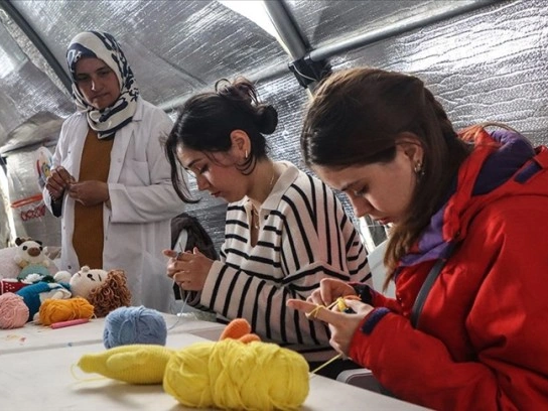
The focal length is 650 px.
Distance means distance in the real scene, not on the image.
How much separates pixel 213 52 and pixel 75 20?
1060mm

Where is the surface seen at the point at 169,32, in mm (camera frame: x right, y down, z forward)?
(-407, -674, 2538)

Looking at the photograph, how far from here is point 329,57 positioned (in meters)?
1.95

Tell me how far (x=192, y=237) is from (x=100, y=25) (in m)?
1.09

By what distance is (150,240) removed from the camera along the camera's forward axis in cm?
203

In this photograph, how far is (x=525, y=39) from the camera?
141cm

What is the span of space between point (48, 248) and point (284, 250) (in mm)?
1180

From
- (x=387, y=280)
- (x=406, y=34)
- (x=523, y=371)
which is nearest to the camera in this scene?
(x=523, y=371)

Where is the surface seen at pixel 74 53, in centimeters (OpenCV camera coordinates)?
(-63, -47, 202)

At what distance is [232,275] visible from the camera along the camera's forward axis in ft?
4.24

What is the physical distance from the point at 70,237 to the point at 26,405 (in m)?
1.29

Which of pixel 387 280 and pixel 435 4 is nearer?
pixel 387 280

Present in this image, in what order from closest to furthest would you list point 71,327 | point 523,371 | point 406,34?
point 523,371, point 71,327, point 406,34

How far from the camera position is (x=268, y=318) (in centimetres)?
127

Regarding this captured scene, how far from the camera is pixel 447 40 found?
5.22 feet

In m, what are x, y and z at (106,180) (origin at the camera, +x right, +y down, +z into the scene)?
(-0.52, -0.08, 2.01)

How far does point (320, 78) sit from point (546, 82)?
2.49ft

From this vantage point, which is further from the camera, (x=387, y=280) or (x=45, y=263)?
(x=45, y=263)

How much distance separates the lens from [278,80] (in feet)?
7.21

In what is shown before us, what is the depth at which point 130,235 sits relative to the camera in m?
1.99

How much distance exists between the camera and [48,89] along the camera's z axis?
3627 millimetres

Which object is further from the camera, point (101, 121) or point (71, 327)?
point (101, 121)

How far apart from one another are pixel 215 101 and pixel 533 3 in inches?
27.1
